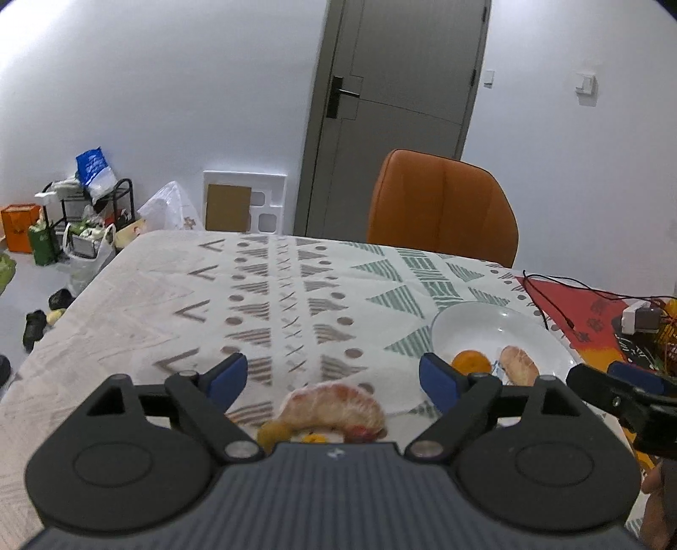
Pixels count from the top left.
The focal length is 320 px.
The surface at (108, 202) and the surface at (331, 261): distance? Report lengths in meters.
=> approx. 1.65 m
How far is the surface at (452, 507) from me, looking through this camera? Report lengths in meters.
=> approx. 0.04 m
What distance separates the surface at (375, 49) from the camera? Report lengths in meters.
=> approx. 1.28 m
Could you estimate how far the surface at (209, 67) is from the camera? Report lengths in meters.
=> approx. 1.24 m
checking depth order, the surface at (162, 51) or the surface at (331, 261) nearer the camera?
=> the surface at (331, 261)
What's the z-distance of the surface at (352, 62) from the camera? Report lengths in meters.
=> approx. 1.32 m
